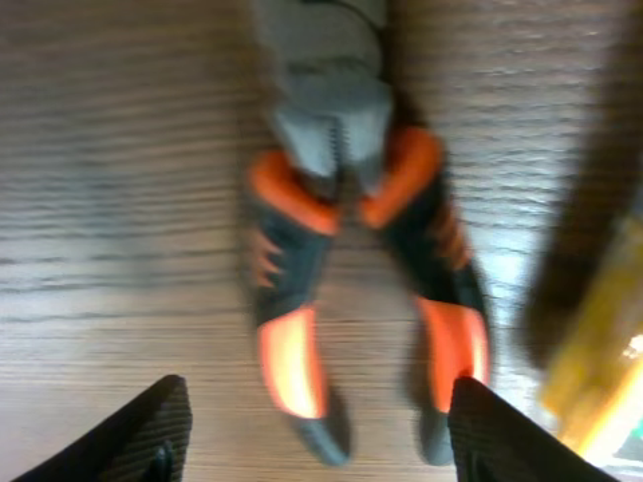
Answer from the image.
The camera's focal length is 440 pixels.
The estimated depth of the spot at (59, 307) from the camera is 4.6 in.
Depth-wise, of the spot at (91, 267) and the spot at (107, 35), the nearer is the spot at (107, 35).
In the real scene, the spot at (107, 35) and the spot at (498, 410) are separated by 3.8 in, point to point.
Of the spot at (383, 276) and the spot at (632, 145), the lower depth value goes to the spot at (632, 145).
